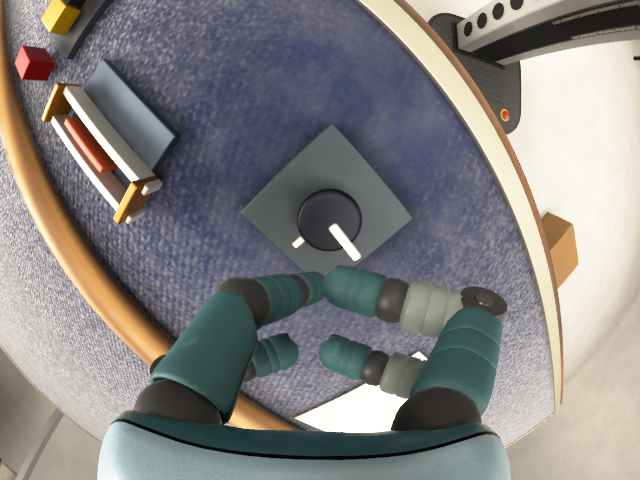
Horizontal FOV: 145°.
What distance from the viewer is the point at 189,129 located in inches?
8.44

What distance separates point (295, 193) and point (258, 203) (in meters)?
0.036

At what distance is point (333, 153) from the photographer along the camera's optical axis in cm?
21.3

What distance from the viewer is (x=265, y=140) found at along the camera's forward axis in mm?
223

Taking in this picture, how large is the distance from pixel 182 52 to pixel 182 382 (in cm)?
28.6

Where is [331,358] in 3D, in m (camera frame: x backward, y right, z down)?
(-0.099, 0.005, 0.050)

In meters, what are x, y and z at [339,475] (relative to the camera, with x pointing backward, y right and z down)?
(-0.022, 0.002, 0.030)

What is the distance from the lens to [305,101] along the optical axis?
0.688 ft

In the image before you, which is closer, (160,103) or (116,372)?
(160,103)

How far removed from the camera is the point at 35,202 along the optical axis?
0.179 m

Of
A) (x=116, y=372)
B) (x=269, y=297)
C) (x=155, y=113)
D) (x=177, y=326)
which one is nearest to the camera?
(x=269, y=297)

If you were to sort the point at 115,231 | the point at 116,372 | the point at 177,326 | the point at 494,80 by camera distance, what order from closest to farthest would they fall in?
the point at 115,231, the point at 177,326, the point at 116,372, the point at 494,80

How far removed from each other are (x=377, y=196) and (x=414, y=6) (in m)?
1.160

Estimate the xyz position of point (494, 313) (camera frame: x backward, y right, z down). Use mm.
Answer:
(-61, 52, 22)

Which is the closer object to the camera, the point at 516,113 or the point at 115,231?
the point at 115,231

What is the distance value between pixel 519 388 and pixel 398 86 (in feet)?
2.337

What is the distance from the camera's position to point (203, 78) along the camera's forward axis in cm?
19.5

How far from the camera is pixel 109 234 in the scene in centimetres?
25.3

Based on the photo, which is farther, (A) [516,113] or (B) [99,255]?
(A) [516,113]

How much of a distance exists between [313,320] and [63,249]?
1.139 feet

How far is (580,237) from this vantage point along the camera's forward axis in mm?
1148

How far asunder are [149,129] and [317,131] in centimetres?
17.0

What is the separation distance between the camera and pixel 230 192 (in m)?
0.240
